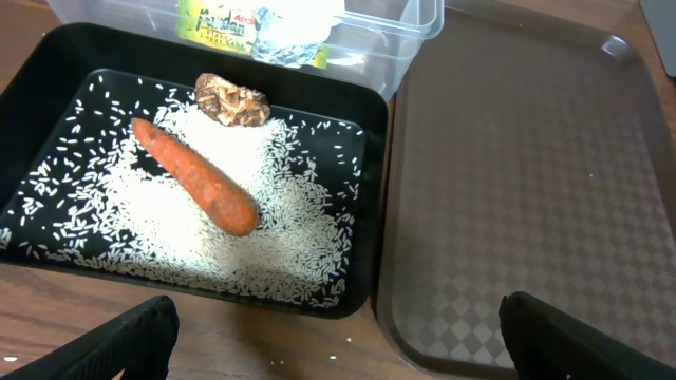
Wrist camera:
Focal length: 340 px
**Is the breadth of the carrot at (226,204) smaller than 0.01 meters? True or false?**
false

